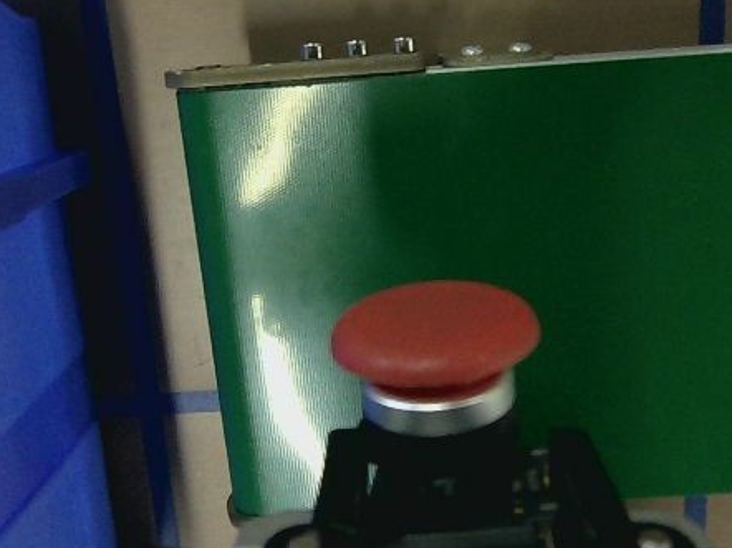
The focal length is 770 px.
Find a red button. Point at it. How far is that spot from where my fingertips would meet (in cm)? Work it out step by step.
Where the fingertips would meet: pixel (469, 473), depth: about 16.0 cm
Red button: pixel (426, 340), depth: about 13.9 cm
Ahead = object depth - fingertip depth = 13.9 - 16.0 = -2.1 cm
Right of the fingertips: about -0.9 cm
Down from the fingertips: about -3.2 cm
Straight-line distance = sqrt(ahead^2 + right^2 + down^2) = sqrt((-2.1)^2 + (-0.9)^2 + (-3.2)^2) = 3.9 cm
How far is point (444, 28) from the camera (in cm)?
29.8
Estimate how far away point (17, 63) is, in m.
0.277
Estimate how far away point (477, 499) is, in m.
0.133
